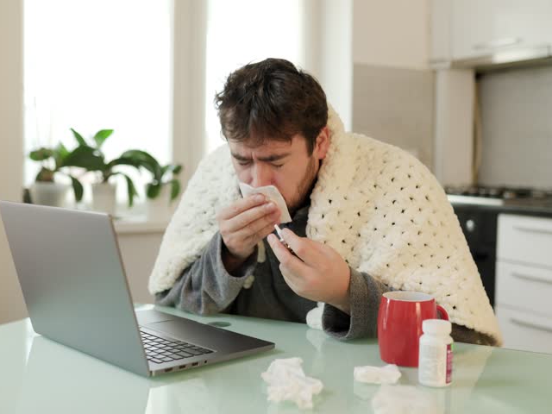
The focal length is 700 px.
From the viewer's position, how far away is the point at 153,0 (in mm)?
3344

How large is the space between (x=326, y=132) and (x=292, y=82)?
0.18 meters

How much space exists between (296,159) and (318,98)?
0.47 ft

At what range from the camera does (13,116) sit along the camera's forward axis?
285 cm

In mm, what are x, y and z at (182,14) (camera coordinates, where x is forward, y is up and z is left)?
(3411, 935, 453)

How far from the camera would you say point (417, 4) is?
381 centimetres

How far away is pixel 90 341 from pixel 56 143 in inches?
83.3

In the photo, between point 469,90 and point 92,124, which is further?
point 469,90

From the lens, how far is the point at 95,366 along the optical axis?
112 centimetres

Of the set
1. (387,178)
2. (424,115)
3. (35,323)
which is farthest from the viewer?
(424,115)

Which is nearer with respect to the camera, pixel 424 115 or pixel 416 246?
pixel 416 246

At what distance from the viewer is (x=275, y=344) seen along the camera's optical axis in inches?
49.3

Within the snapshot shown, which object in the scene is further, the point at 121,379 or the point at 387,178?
the point at 387,178

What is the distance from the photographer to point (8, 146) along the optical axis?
2.84 meters

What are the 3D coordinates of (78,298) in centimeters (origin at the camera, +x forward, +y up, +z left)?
(110, -14, 31)

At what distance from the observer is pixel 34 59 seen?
305 centimetres

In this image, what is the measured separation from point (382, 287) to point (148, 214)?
2083 millimetres

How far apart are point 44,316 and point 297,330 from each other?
464 millimetres

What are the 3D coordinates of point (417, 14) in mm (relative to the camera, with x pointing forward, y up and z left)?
(3812, 1053, -775)

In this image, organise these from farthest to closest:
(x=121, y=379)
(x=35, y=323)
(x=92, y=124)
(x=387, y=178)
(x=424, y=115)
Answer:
(x=424, y=115), (x=92, y=124), (x=387, y=178), (x=35, y=323), (x=121, y=379)

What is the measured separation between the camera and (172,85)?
3.41m

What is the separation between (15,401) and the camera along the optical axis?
975 mm

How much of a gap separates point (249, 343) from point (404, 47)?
2.88 meters
